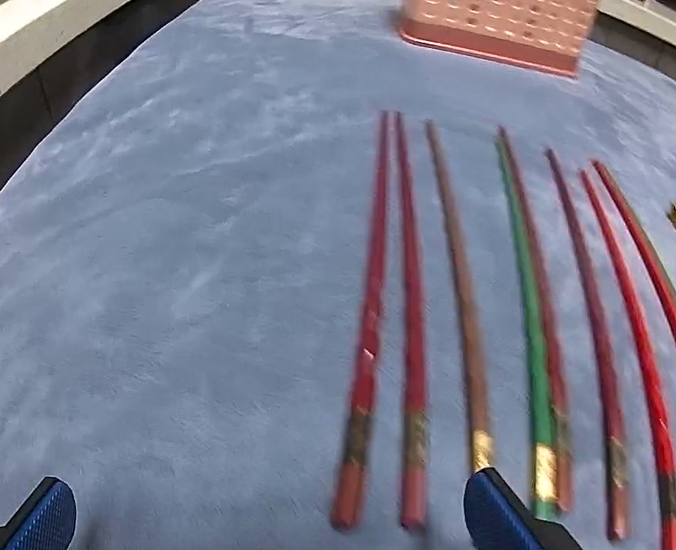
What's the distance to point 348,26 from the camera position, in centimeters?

41.1 cm

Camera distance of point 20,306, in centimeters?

17.5 cm

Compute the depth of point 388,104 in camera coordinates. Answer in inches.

12.1 in

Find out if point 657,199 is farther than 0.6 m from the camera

nope

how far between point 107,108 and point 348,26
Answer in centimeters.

24.1 cm

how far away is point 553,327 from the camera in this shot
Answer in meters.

0.193 m

